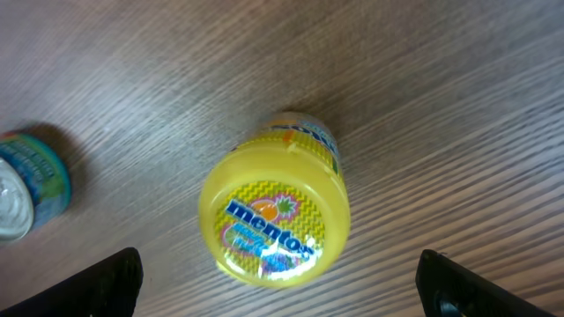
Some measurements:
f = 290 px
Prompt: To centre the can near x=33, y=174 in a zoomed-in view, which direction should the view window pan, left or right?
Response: Left

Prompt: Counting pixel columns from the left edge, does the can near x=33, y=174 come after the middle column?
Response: No

